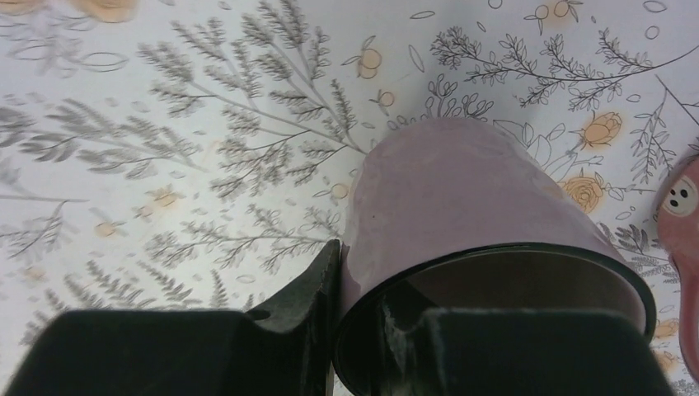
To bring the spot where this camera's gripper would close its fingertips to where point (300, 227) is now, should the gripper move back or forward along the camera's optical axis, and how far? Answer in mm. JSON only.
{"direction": "forward", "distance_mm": 55}

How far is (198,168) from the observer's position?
0.187 meters

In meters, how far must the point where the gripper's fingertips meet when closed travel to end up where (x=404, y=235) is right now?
0.053

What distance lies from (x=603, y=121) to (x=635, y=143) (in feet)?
0.081

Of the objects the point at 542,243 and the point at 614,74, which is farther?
the point at 614,74

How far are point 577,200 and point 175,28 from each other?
8.97 inches

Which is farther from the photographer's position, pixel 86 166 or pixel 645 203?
pixel 645 203

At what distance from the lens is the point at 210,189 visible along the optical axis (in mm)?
192

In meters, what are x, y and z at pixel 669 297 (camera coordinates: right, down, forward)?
(0.217, 0.065, 0.241)

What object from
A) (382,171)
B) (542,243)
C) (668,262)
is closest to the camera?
(542,243)

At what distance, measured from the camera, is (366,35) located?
0.163m

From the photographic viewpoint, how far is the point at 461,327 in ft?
0.109

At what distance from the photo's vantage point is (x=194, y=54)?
0.163 metres

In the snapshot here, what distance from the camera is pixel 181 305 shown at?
226 mm

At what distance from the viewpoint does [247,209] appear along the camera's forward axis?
19.9cm

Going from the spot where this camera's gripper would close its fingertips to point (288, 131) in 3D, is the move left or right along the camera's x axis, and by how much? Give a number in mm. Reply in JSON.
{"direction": "left", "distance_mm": 32}

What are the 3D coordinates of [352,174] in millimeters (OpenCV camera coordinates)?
(0, -15, 192)

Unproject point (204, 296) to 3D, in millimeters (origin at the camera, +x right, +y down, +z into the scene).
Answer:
(-94, 59, 223)

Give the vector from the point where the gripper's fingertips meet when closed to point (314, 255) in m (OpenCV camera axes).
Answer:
(-0.022, 0.013, 0.064)

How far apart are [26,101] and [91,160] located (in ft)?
0.119

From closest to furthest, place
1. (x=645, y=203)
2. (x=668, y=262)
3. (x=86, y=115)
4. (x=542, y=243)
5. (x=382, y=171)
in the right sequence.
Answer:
(x=542, y=243) → (x=382, y=171) → (x=86, y=115) → (x=645, y=203) → (x=668, y=262)

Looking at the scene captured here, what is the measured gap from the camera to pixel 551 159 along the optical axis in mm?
194

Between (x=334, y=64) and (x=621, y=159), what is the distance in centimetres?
16.5

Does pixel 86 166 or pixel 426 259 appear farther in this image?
pixel 86 166

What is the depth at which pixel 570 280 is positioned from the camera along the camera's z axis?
0.133 metres

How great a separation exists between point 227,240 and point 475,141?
0.475 ft

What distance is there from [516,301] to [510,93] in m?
0.100
